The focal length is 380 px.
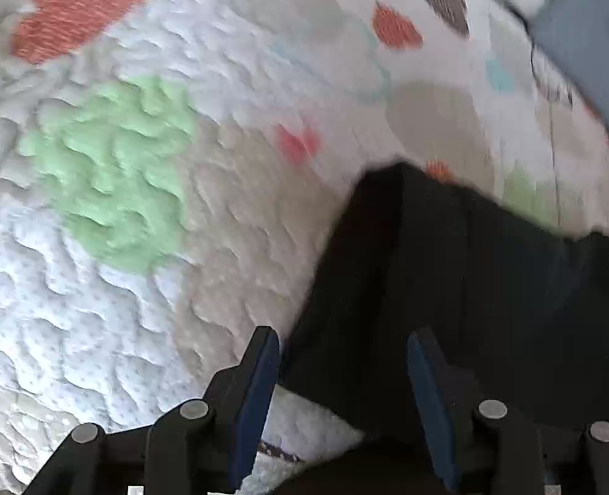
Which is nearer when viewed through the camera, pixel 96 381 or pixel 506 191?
pixel 96 381

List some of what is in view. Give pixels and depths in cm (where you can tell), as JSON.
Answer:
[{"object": "quilted bed", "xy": [68, 253], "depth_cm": 13.9}, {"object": "black pants", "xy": [470, 291]}]

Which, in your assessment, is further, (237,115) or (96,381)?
(237,115)

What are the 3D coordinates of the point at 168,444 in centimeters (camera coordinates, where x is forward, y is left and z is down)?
(6.3, 2.7, 3.7)

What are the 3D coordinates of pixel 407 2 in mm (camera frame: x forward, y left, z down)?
(316, -98, -248)

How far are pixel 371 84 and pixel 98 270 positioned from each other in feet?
0.707

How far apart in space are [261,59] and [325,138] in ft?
0.217

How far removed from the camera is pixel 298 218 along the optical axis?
0.191 meters

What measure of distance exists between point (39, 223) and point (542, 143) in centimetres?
44.1

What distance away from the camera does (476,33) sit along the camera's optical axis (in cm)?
36.0

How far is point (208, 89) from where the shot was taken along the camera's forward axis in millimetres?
190

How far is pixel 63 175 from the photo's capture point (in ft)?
0.470

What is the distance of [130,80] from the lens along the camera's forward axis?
168mm

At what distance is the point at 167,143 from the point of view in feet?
0.561

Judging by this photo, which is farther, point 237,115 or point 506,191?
point 506,191

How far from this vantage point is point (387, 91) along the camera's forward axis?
260mm

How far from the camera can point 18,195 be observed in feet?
0.431

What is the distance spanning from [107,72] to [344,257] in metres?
0.155
